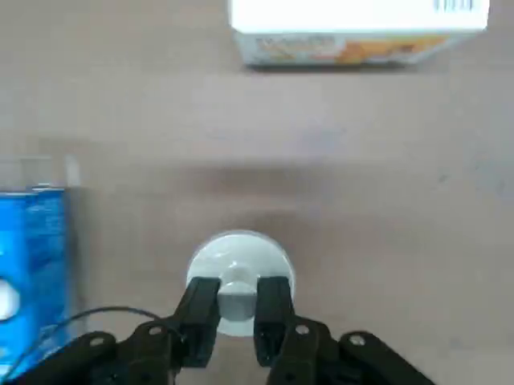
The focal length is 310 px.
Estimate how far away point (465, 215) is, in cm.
30.7
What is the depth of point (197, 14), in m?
0.28
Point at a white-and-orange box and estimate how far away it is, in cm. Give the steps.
Pixel: (287, 32)
Endpoints: (234, 32), (478, 32)
Size in the image = 478 - 234 = 244 px
Real size ≈ 15.5 cm
Distance = focal length × real size / size in the image = 310 × 15.5 / 244 = 19.7 cm
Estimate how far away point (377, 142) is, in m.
0.29
